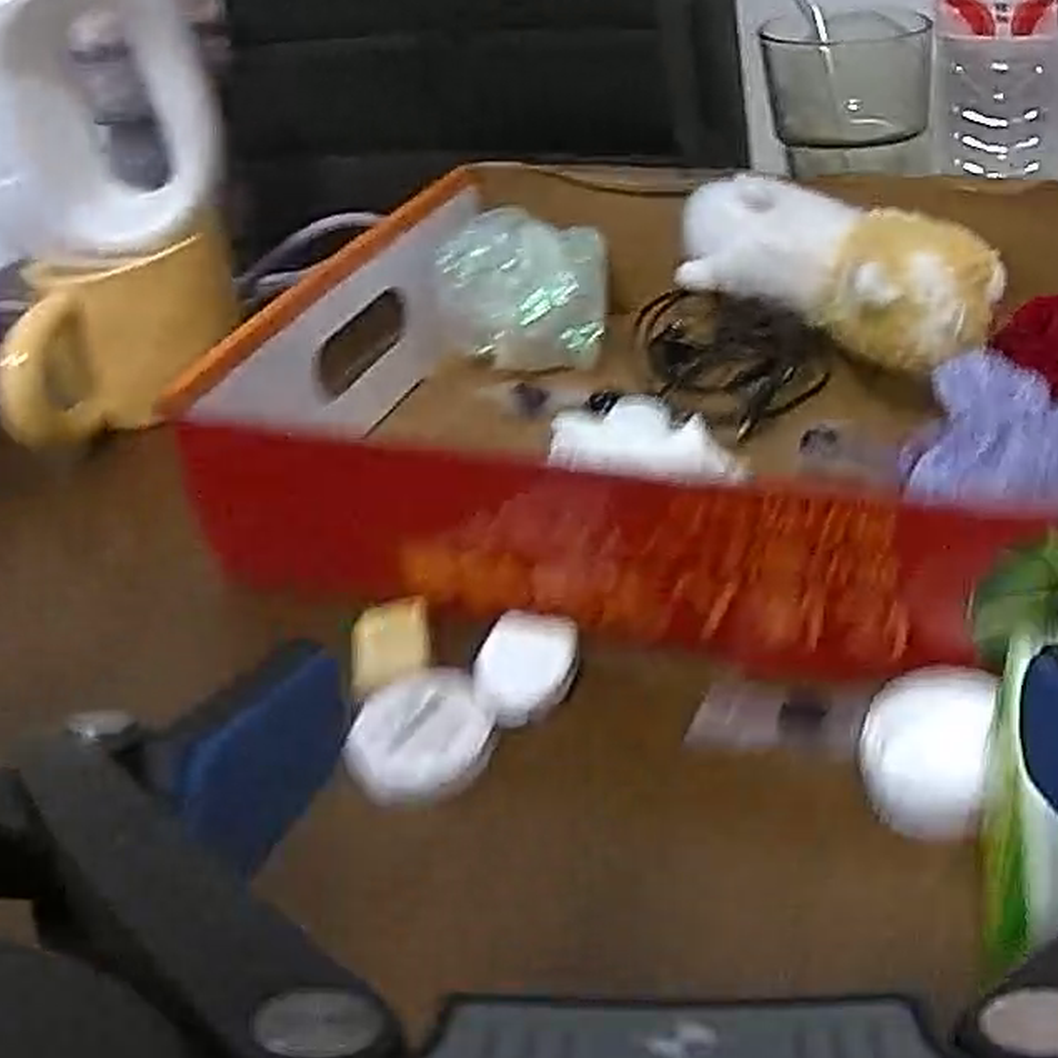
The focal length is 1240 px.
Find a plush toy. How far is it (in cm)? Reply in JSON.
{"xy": [900, 290], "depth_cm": 41.1}
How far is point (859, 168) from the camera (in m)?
0.591
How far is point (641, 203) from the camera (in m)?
0.534
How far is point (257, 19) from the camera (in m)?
0.605
